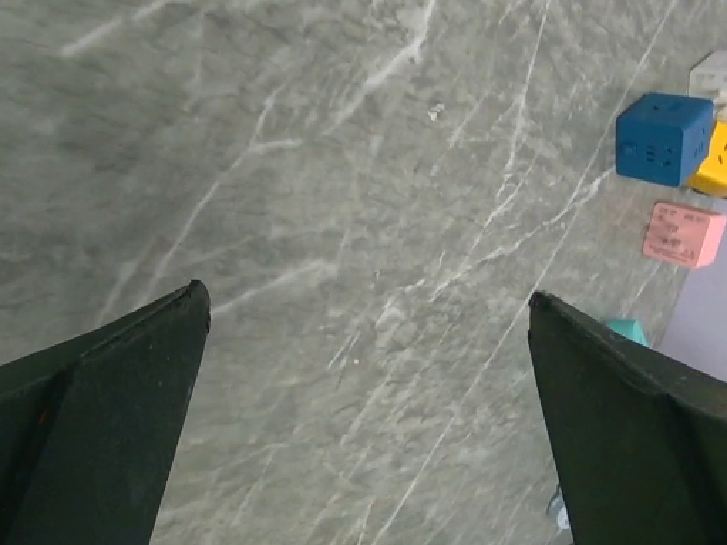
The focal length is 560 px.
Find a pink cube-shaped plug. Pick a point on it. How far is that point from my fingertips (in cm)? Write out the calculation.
Where the fingertips would meet: at (367, 301), depth ≈ 14.9 cm
Pink cube-shaped plug: at (683, 238), depth ≈ 58.8 cm
Ahead = object depth - fingertip depth = 58.8 - 14.9 = 43.9 cm
Right of the fingertips ≈ 31.9 cm
Down from the fingertips ≈ -1.5 cm
Total distance = √(ahead² + right² + down²) = √(43.9² + 31.9² + (-1.5)²) = 54.3 cm
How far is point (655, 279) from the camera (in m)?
0.68
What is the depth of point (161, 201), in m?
0.23
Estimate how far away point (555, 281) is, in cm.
49.8
